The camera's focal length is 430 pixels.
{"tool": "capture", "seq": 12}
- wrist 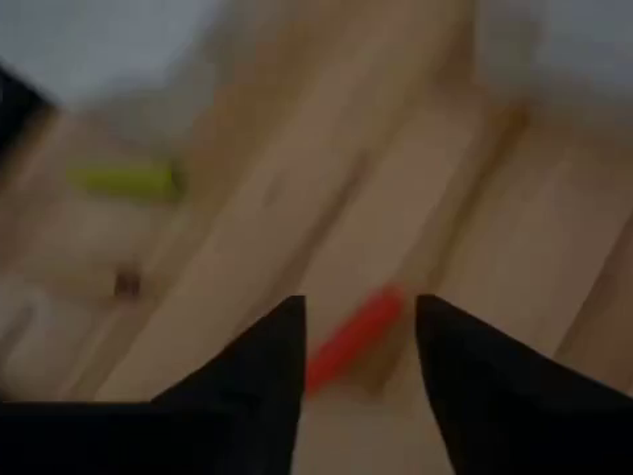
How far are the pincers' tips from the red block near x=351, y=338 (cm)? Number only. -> 14.1
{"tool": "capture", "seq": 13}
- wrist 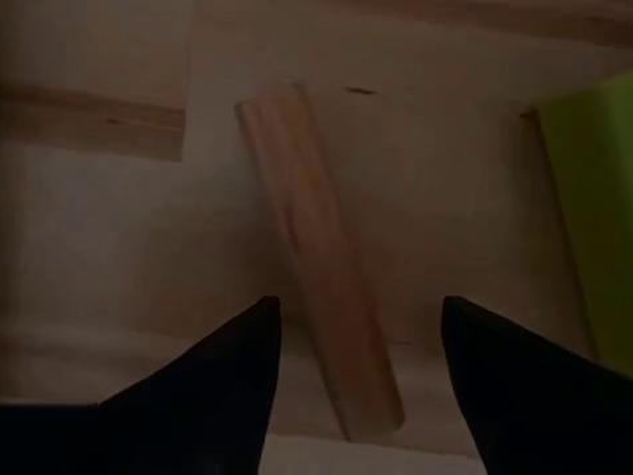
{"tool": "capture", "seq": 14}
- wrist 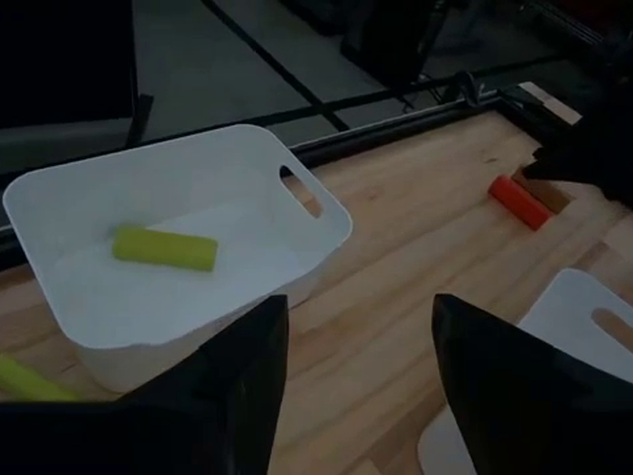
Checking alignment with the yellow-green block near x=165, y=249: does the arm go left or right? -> left
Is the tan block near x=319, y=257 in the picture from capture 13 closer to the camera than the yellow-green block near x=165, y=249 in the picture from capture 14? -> yes
